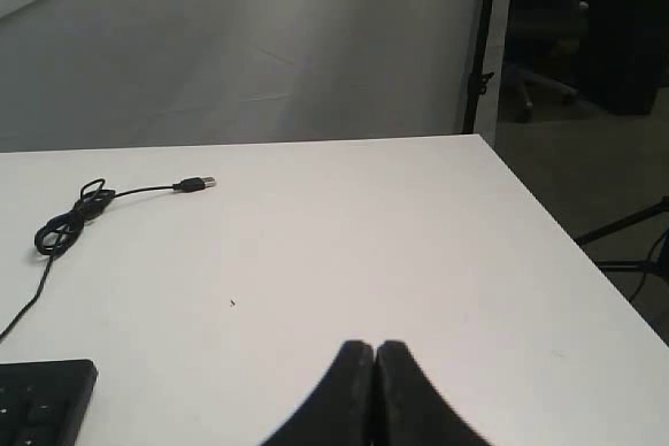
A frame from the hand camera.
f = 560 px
To bring the tool in line with the keyboard seen at <44, 395>, nudge it left.
Along the gripper's pointing direction, the keyboard seen at <44, 395> lies ahead of the fingertips by sixteen centimetres.
